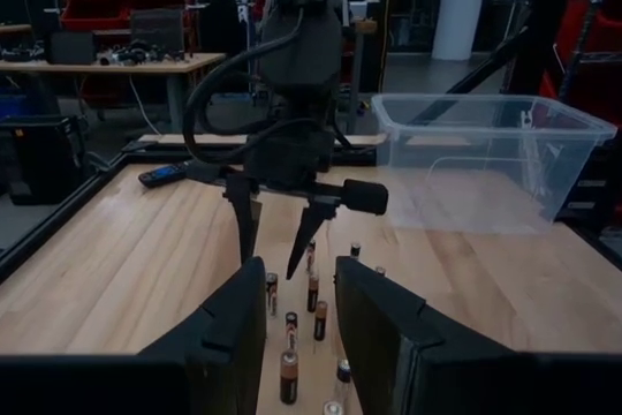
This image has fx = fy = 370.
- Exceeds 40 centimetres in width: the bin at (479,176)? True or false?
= false
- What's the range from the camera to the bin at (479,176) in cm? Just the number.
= 46.9
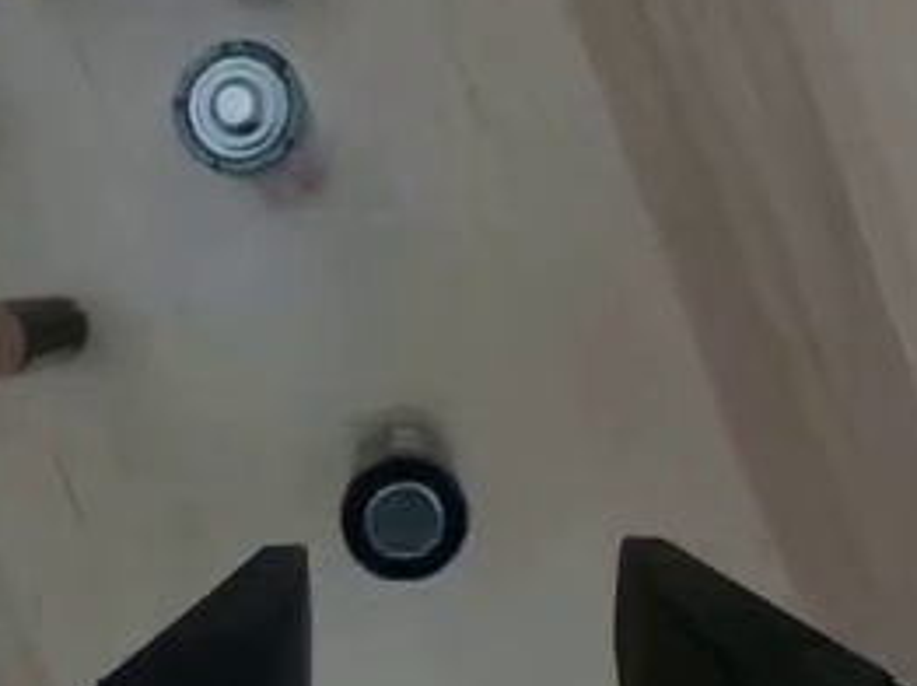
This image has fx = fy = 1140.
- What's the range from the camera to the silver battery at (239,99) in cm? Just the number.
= 11.9
